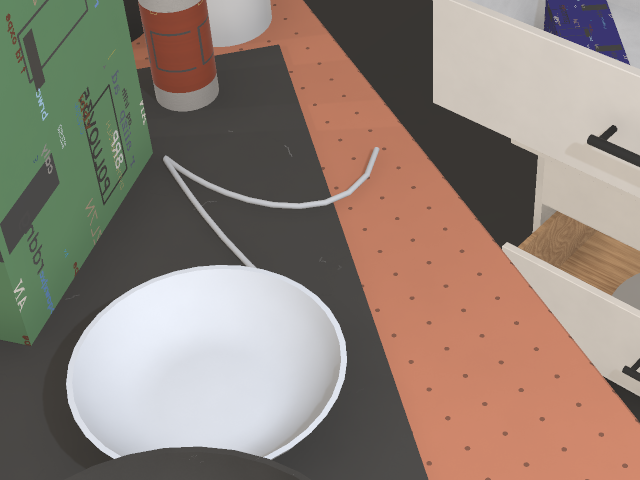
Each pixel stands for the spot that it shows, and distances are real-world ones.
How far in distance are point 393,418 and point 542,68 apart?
77.0cm

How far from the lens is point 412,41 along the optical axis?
2.474 meters

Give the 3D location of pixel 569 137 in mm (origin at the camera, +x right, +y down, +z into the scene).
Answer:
(268, -110, 1360)

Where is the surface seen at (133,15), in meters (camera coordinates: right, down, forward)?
(-0.132, -0.159, 0.896)

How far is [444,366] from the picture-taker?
2.175 feet

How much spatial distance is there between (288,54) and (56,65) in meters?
0.249

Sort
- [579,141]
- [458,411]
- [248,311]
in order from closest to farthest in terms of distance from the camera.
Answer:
[458,411] → [248,311] → [579,141]

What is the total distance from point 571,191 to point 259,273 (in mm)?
1171

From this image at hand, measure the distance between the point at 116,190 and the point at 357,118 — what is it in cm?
16.7

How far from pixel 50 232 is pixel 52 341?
60 mm

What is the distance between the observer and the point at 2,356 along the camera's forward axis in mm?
685

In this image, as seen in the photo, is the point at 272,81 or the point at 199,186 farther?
the point at 272,81

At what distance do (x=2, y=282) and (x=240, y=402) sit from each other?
0.457 ft

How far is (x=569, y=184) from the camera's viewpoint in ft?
5.829

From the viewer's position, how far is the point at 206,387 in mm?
655

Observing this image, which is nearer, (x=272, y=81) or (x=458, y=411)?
(x=458, y=411)

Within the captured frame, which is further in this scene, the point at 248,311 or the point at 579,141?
the point at 579,141

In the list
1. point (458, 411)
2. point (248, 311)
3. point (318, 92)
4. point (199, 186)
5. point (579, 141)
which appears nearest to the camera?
point (458, 411)

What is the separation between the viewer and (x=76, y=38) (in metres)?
0.682

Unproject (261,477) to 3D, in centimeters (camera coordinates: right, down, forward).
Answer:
(-2.6, 10.6, 56.2)

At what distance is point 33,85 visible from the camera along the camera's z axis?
2.118ft

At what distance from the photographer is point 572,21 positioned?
1.465 meters

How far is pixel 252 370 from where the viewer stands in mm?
661
